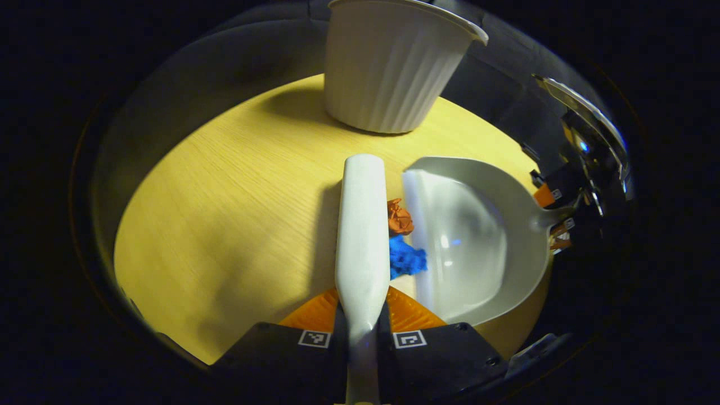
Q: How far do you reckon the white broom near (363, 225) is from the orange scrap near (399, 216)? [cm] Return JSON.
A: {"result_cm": 6.7}
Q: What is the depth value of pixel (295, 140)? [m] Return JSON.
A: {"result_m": 0.230}
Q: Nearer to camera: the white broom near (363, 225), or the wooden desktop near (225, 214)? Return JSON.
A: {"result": "white broom"}
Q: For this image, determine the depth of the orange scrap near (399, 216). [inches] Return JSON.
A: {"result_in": 6.8}
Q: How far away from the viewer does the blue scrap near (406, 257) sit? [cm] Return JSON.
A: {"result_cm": 16.0}
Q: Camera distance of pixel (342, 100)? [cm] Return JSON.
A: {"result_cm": 22.0}
